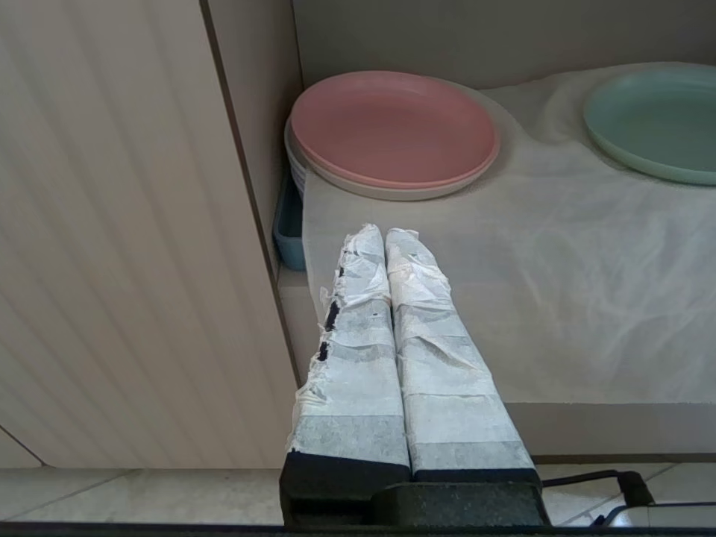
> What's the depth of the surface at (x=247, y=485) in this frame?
Roughly 65.8 cm
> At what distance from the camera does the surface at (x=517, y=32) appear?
Roughly 60.3 cm
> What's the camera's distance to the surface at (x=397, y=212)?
Roughly 41.2 cm
